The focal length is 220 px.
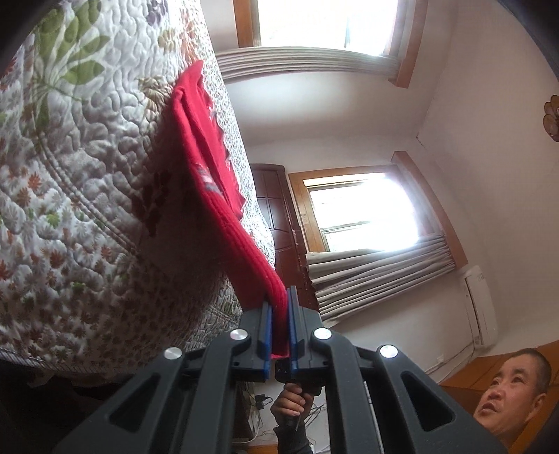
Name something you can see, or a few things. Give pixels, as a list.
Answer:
- quilt (87, 174)

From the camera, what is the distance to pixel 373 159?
2.34 metres

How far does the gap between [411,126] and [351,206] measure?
5.777ft

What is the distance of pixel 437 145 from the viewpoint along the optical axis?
2.10 metres

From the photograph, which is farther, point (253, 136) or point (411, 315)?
point (253, 136)

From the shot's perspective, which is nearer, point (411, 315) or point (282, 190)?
point (411, 315)

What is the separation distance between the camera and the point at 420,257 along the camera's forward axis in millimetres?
1528

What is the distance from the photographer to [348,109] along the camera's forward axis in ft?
7.08

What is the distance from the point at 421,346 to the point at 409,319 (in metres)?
0.28

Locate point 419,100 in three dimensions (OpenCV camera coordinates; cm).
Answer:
(186.2, -180.8, 195.4)

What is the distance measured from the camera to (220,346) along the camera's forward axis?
0.07m

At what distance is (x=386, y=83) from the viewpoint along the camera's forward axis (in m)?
1.79

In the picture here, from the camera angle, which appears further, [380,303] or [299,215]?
[299,215]

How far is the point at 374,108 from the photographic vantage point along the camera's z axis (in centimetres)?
213.8

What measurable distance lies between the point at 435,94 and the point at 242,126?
2587 mm

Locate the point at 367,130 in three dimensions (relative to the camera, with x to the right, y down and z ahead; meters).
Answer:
(1.205, -1.453, 2.478)

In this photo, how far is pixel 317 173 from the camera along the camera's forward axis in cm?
224.3

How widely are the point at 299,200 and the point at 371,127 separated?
5.174ft
